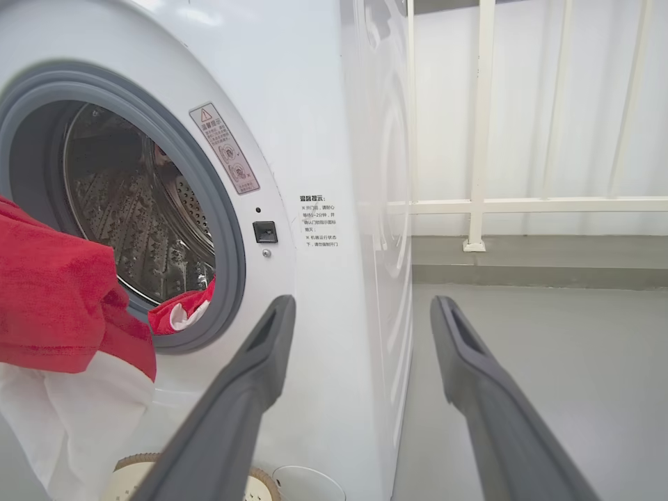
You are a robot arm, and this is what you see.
What's the distance from my viewpoint to the surface at (424, 51)?
44.9 inches
Which is at less depth: the surface at (158, 239) or the surface at (479, 282)?
the surface at (158, 239)
Which lies at a shorter distance from the camera: the surface at (258, 233) or the surface at (428, 72)?
the surface at (258, 233)
Find the real distance, not the image one, between the surface at (424, 51) and the surface at (258, 233).
42.6 inches
